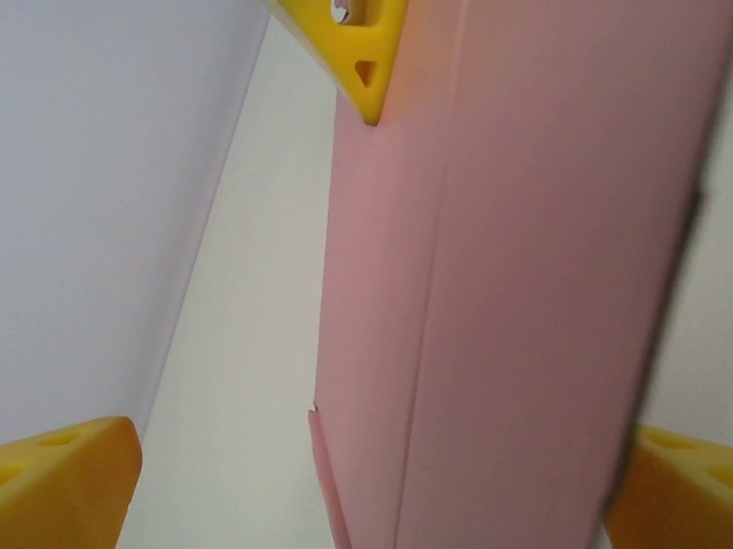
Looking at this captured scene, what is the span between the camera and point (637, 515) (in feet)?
0.257

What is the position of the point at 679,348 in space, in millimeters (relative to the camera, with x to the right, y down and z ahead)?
(122, 28, 170)

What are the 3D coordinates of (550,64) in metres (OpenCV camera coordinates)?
(0.025, -0.028, 0.060)

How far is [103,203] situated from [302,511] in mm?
422

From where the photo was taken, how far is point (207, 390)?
44.0cm

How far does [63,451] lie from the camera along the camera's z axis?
0.243 ft

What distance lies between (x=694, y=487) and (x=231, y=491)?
0.368 meters

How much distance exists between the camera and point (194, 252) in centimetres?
57.6

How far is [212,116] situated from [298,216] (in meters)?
0.276

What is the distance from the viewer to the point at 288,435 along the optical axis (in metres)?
0.331

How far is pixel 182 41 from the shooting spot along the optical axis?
540mm

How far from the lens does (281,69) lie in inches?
20.04

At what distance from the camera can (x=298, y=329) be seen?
0.355 meters

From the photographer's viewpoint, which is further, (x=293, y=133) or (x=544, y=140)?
(x=293, y=133)

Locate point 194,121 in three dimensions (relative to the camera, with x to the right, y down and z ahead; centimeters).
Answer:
(-21.4, -19.4, 56.8)

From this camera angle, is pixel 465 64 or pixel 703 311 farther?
pixel 703 311

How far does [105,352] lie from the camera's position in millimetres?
558

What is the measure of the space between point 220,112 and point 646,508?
0.617 meters

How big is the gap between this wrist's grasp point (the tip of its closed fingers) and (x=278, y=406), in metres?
0.271

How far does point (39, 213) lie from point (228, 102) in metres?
0.260

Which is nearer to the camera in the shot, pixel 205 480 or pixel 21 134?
pixel 205 480

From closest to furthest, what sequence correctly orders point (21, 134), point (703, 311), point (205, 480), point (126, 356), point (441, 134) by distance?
point (441, 134), point (703, 311), point (205, 480), point (21, 134), point (126, 356)

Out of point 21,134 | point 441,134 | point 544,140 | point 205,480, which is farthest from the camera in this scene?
point 21,134

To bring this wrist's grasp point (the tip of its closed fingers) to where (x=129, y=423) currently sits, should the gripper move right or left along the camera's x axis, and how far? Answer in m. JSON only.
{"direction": "left", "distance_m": 0.049}

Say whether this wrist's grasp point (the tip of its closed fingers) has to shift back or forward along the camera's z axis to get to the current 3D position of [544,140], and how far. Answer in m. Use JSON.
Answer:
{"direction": "back", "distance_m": 0.032}

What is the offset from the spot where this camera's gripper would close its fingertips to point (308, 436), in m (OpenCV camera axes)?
(-0.040, 0.079, 0.221)

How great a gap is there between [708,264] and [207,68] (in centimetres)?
57.6
